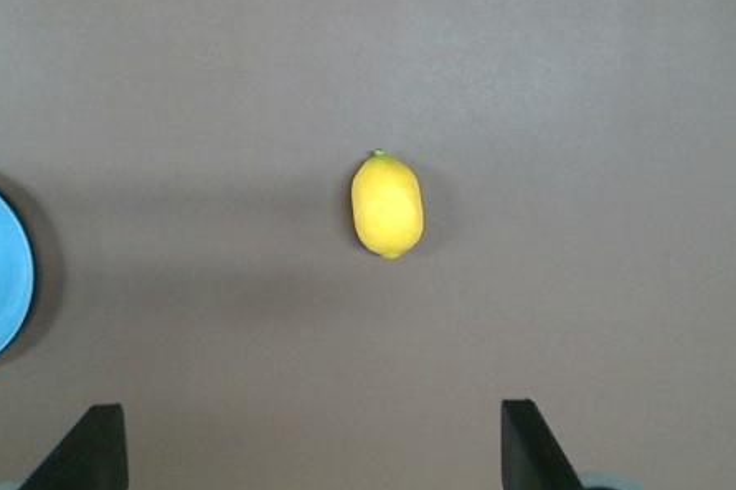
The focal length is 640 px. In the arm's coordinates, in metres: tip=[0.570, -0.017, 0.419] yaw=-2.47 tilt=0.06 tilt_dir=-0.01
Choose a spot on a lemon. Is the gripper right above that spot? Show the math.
Lemon: at (388, 200)
Spot straight below the gripper: (360, 212)
Offset right in the image ~ 0.023 m
Offset up in the image ~ 0.011 m
Image right, in the arm's axes = (cos(yaw), sin(yaw)) = (cos(-2.47), sin(-2.47)) = (-0.783, -0.622)
Image up, in the arm's axes = (-sin(yaw), cos(yaw)) = (0.622, -0.783)
Move = offset right * image right + offset up * image up = 0.023 * (-0.783, -0.622) + 0.011 * (0.622, -0.783) = (-0.011, -0.023) m
Goal = tip + move = (0.570, -0.017) + (-0.011, -0.023) = (0.559, -0.040) m
Distance to move = sqrt((-0.011)**2 + (-0.023)**2) = 0.025 m
Lined up (within 0.02 m)? 0.025 >= 0.02, so no
